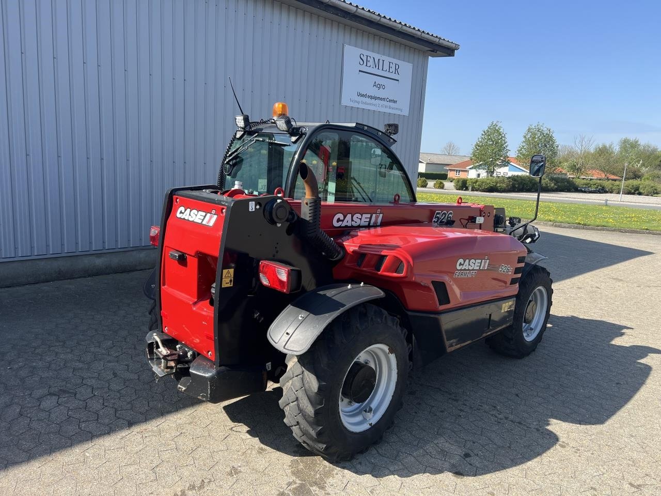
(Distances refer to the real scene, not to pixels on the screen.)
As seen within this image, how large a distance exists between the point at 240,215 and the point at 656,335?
18.2ft

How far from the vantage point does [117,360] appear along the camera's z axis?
4273 mm

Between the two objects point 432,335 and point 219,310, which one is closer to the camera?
point 219,310

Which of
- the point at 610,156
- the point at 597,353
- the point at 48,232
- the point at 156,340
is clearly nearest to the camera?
the point at 156,340

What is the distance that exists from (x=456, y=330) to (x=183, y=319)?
2007 millimetres

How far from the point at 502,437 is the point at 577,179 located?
218 feet

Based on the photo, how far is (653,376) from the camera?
15.0 feet

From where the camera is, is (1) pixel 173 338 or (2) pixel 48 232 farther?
(2) pixel 48 232

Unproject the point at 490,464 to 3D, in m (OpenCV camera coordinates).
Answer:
(1.03, 1.40, 3.06)

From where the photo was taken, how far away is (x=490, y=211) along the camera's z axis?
5.30 meters

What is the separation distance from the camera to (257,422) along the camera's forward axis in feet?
11.2

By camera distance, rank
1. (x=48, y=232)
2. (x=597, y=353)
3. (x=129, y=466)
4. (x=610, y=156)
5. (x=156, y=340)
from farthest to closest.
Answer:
(x=610, y=156) → (x=48, y=232) → (x=597, y=353) → (x=156, y=340) → (x=129, y=466)

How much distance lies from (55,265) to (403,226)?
16.6 ft

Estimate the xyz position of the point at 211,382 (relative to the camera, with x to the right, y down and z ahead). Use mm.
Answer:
(-716, 813, 2863)

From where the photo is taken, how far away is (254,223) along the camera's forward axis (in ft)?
9.43

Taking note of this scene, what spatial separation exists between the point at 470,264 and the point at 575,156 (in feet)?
253

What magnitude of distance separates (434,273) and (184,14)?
6.09 meters

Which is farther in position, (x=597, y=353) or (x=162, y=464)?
(x=597, y=353)

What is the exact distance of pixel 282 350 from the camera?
2.72 metres

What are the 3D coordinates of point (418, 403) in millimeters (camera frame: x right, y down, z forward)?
(706, 1249, 3803)

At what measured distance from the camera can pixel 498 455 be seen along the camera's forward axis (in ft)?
10.4

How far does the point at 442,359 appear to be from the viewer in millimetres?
4711

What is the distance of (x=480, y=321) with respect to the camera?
387 cm
